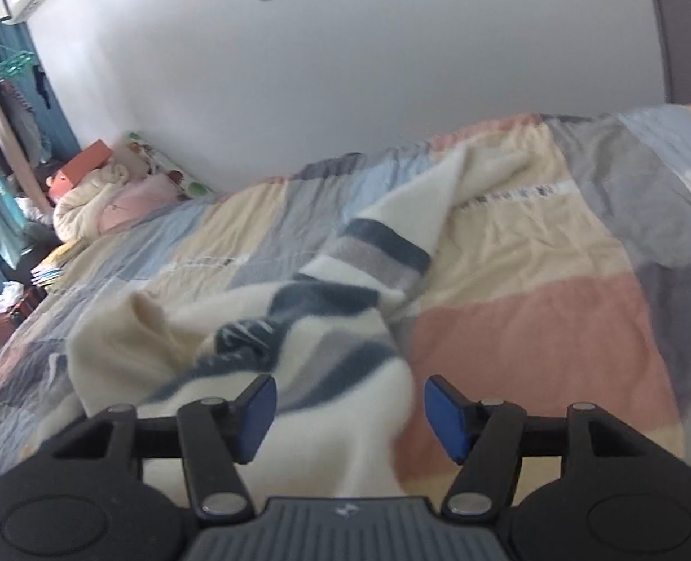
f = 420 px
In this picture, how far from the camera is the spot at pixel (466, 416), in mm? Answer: 95
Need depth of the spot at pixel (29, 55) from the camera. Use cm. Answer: 145.7
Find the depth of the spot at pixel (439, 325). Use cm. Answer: 41.0
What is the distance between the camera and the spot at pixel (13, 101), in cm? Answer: 132.7
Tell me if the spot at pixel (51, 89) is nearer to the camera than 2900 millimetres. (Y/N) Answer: Y
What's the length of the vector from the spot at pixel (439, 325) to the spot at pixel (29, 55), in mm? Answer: 2343
